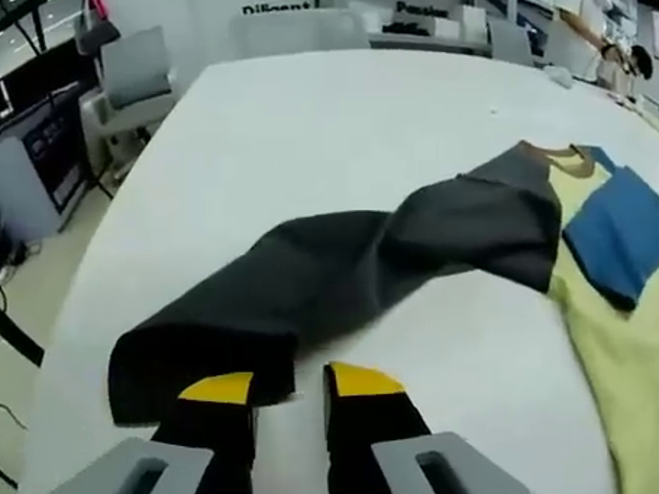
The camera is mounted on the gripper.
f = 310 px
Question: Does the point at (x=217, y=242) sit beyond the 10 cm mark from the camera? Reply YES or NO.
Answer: YES

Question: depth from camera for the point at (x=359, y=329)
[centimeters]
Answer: Roughly 14.5 cm.

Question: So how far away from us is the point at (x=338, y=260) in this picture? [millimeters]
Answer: It's roughly 169 mm from the lens.

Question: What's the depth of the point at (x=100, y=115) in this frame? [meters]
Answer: I'd say 1.359 m.

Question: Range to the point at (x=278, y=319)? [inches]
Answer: Estimated at 5.5 in.

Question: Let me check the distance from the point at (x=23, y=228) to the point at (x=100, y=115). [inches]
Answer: 33.9 in or so.

